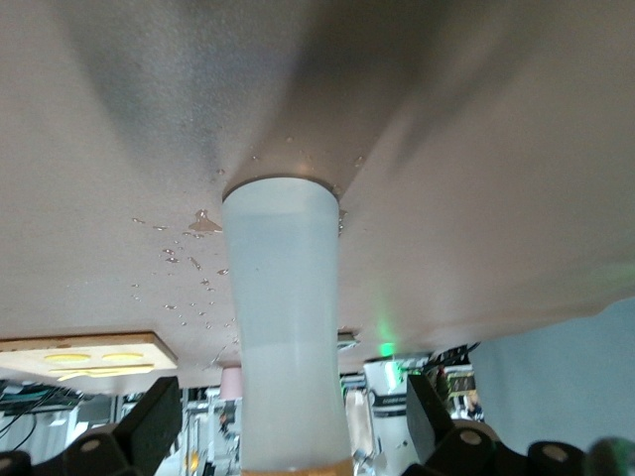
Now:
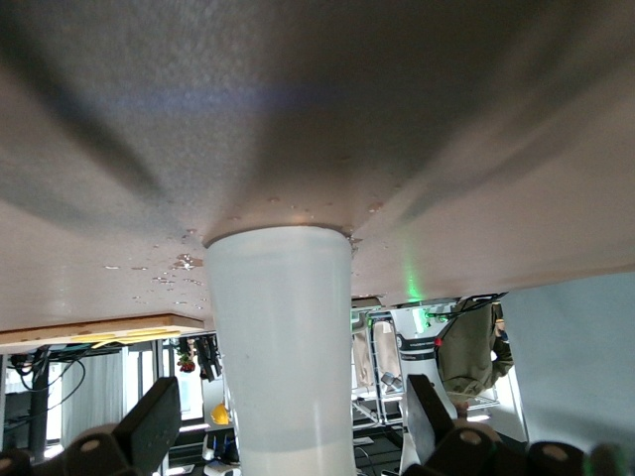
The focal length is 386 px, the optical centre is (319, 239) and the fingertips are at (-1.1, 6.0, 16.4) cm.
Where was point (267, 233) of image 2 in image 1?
[278, 184]
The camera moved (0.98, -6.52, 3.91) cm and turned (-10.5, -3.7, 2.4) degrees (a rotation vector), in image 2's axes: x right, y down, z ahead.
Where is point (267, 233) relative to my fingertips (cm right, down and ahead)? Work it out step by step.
Match in image 1: (278, 184)
Lens distortion: small
Corrected for the turn = (278, 184) rotated by (10.5, 3.7, -2.4) degrees = (298, 111)
Shift in y = 111 - 233 = -122 px
Pixels from centre = 111 - 239 = -128 px
Depth = (focal length * move down - pixels from centre * move ahead) / shift = (386 * (-6.52) - (-128) * 3.91) / (-122) = (-2516.72 - (-500.48)) / (-122) = -2016.24 / (-122) = 16.5 cm
Right of the camera = (x - centre x) * depth / focal length = (267 - 319) * 16.5 / 386 = -2.2 cm
Down from the camera = (y - centre y) * depth / focal length = (233 - 239) * 16.5 / 386 = -0.3 cm
Offset = (right, down, depth) - fingertips = (-2.2, -0.3, 16.5) - (-1.1, 6.0, 16.4) = (-1.1, -6.3, 0.1) cm
If I closed now, would that point be between the fingertips? no
